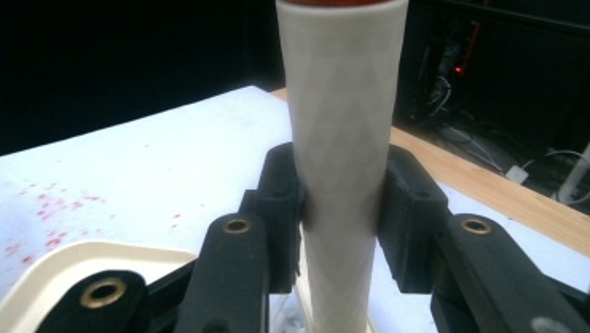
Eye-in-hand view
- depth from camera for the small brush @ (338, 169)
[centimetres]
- about 7.9 centimetres
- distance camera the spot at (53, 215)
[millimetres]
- about 294 millimetres
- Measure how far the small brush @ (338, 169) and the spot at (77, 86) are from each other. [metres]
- about 0.967 metres
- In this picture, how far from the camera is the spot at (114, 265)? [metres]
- about 0.254 metres
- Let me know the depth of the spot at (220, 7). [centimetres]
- about 108.6 centimetres
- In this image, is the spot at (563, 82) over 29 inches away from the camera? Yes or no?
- yes
